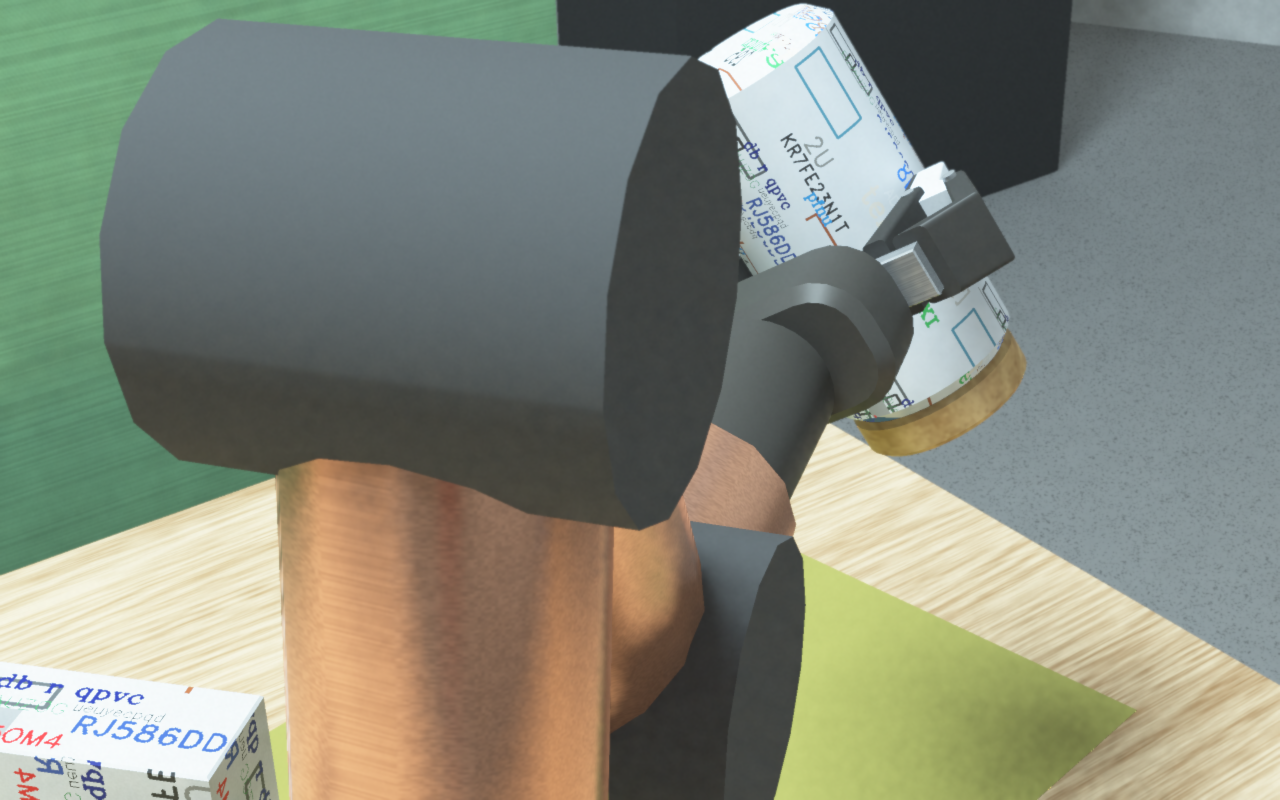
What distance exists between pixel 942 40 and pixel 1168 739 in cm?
218.0

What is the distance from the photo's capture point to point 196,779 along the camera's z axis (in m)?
0.506

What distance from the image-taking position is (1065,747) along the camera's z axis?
0.793 metres

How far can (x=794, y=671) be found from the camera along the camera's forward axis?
0.483 m

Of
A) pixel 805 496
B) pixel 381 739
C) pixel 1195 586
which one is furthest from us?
pixel 1195 586

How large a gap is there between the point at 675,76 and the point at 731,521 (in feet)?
0.678

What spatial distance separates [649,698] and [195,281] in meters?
0.168

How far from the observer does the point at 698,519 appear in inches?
18.66

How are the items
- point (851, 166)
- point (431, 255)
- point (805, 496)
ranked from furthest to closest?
point (805, 496) > point (851, 166) > point (431, 255)

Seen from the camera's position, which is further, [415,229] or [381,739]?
[381,739]

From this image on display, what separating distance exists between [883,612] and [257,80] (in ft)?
2.049

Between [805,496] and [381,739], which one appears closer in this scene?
[381,739]

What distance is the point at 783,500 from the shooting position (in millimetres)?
505

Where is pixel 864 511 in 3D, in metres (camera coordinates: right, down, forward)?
(0.113, 0.056, 0.959)

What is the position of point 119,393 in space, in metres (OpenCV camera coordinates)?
(-0.295, -0.004, 1.080)

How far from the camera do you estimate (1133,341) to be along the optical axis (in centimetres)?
260.0

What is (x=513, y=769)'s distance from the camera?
0.325 metres

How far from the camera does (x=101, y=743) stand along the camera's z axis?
51.9cm

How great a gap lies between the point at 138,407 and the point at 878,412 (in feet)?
1.239

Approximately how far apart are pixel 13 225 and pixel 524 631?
76.6 cm

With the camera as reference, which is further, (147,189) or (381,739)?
(381,739)

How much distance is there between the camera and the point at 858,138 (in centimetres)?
61.8

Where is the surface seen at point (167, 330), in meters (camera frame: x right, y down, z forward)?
(-0.074, -0.011, 0.297)
